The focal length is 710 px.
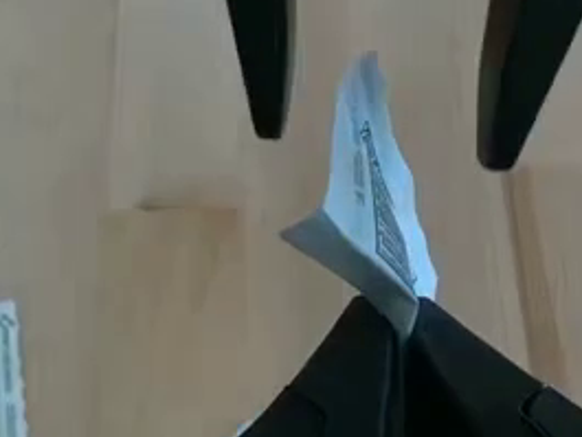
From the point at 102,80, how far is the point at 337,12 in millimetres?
87

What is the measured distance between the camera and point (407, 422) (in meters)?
0.092

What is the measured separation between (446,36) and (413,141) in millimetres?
46

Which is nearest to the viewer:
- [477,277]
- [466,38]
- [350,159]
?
[350,159]

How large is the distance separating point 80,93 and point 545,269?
0.543 feet

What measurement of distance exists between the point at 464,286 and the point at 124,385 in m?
0.108

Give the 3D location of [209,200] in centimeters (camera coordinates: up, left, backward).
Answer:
(0.6, 2.6, -23.4)

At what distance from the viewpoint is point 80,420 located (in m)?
0.209

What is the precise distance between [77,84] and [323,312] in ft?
0.371

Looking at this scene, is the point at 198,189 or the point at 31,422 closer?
the point at 31,422

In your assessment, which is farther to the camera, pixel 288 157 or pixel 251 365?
pixel 288 157

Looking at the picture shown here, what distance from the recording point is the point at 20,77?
0.246 m

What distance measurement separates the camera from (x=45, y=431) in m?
0.207

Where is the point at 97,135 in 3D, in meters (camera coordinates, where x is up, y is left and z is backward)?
(0.028, 0.063, -0.240)

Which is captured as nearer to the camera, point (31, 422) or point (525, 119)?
point (525, 119)

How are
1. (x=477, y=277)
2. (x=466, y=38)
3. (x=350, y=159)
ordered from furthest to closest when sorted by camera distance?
(x=466, y=38) > (x=477, y=277) > (x=350, y=159)

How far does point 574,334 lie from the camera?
8.77 inches

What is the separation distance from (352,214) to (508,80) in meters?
0.032

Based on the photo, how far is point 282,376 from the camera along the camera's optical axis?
0.706 feet

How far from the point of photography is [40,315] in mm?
219

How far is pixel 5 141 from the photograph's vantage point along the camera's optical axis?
238mm

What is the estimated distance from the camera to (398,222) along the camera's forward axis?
10.8 centimetres

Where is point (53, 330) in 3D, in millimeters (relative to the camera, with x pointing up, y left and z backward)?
(-33, 70, -217)
